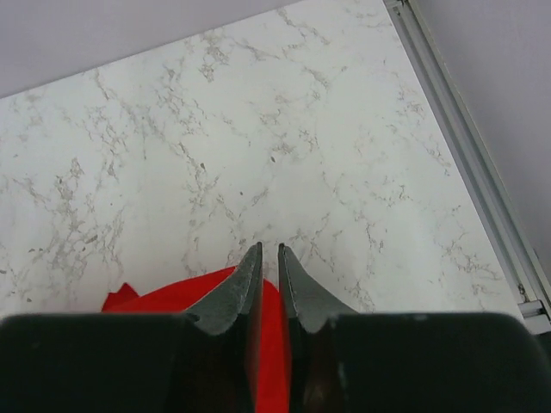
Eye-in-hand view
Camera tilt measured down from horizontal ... 68°
